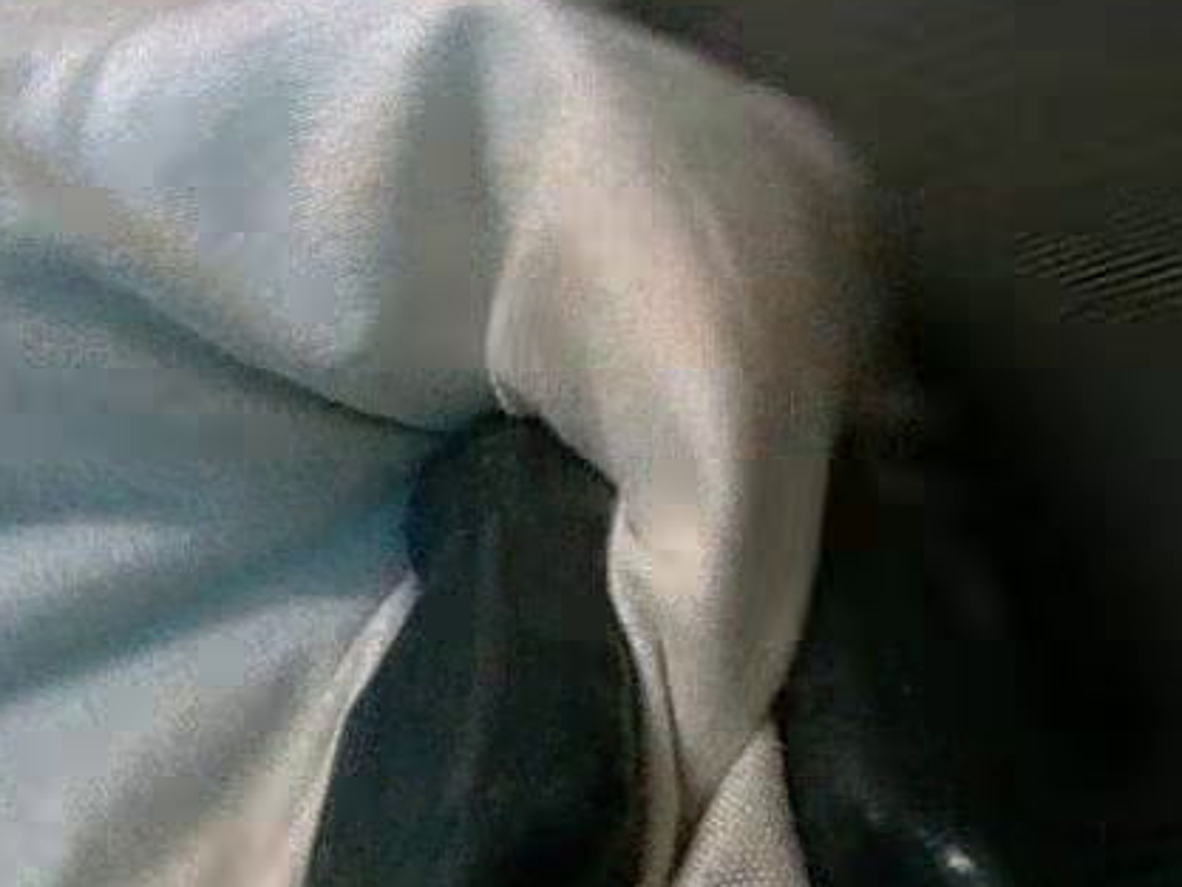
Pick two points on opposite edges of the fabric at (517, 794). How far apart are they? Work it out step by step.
Real size: about 1.8 cm
Edge pixels: (340, 742), (639, 830)
Size in the image = sqrt((639 - 340)^2 + (830 - 742)^2) = 312 px
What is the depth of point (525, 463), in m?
0.075
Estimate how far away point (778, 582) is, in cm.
6.5
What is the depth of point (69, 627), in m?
0.089
